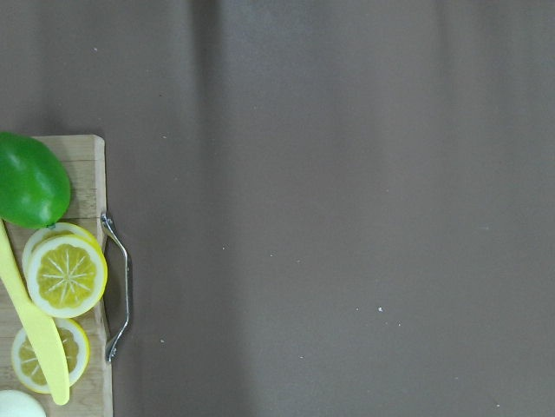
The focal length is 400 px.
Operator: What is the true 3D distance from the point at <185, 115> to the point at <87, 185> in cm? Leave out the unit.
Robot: 9.4
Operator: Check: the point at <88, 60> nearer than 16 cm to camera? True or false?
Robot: false
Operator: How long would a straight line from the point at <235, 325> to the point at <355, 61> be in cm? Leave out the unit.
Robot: 23.7
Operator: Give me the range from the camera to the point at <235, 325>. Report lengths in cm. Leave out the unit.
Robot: 32.5
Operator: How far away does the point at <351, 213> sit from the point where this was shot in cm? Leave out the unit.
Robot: 32.8
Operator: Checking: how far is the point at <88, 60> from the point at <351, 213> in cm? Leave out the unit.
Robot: 25.0
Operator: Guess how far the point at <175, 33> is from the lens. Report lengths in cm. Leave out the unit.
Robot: 33.0
